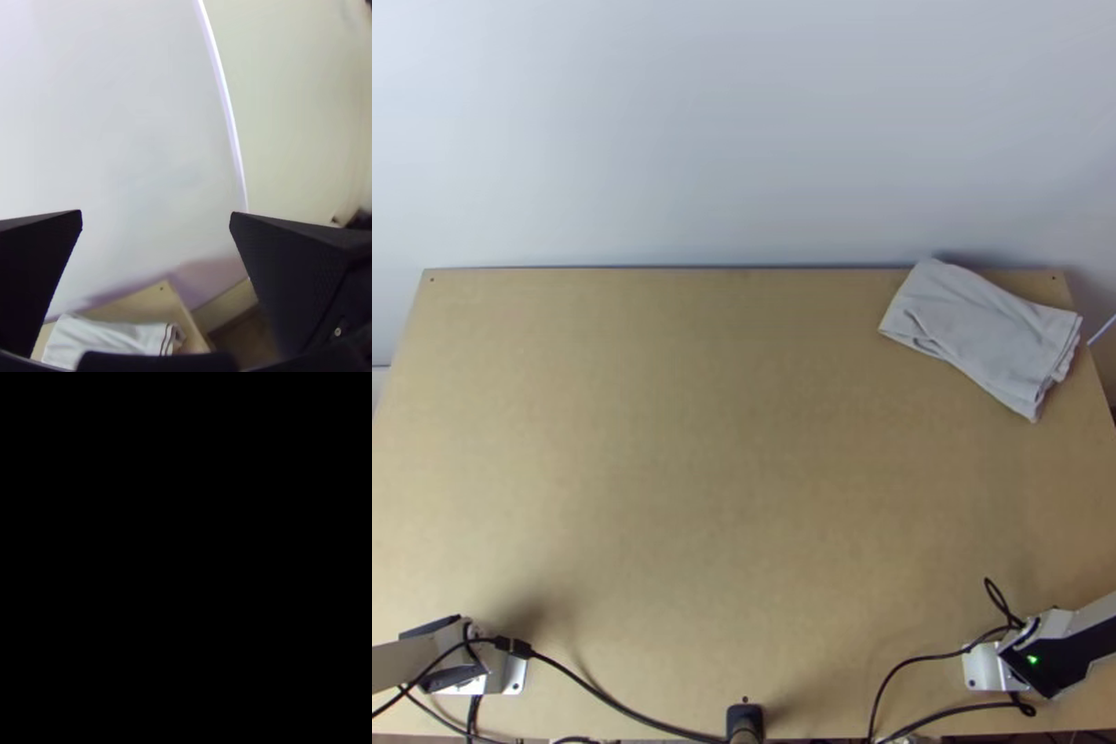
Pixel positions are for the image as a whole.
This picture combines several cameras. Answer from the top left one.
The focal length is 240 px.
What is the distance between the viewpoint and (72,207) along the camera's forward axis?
0.404 m

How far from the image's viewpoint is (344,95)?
642 mm

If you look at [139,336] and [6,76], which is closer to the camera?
[6,76]

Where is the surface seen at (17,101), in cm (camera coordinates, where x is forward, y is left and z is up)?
(27.4, 25.4, 12.4)

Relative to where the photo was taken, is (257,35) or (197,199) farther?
(197,199)

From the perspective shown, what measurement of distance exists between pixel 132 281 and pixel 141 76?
0.471m

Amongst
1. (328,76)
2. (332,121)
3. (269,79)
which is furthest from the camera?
(332,121)

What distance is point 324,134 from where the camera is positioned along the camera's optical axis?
0.656 meters

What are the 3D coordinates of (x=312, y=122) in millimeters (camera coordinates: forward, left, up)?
(602, -376, 171)

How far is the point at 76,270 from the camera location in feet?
1.544

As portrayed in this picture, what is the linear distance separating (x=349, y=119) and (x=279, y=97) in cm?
45.0

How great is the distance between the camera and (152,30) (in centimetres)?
31.8

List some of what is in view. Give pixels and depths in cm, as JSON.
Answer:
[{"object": "pale t-shirt", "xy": [106, 340], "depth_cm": 39.0}]

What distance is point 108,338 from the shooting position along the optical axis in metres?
0.392

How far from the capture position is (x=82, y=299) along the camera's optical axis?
1.695ft

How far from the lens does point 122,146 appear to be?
0.397 m

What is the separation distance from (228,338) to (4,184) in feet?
4.130

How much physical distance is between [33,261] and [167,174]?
40.5 cm
